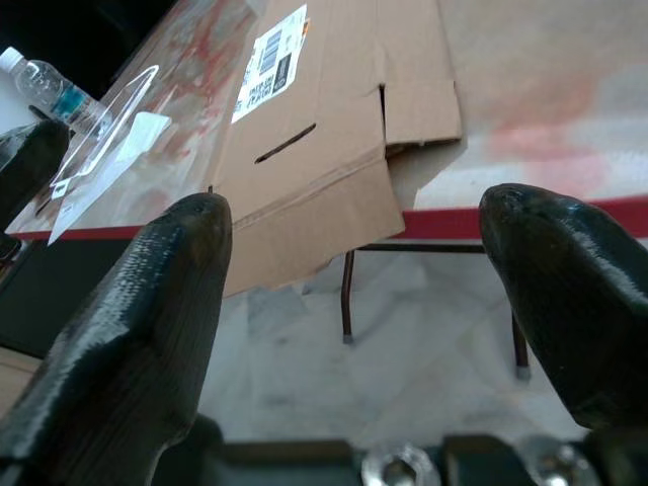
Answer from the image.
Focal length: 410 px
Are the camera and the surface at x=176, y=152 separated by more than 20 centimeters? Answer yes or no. yes
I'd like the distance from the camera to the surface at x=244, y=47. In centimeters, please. approximately 43.7 centimeters
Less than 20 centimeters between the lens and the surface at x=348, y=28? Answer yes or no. no
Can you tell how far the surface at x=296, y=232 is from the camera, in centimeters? approximately 18.6 centimeters
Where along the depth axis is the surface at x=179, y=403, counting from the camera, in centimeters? approximately 6.5 centimeters
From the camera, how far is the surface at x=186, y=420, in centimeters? approximately 6.8 centimeters
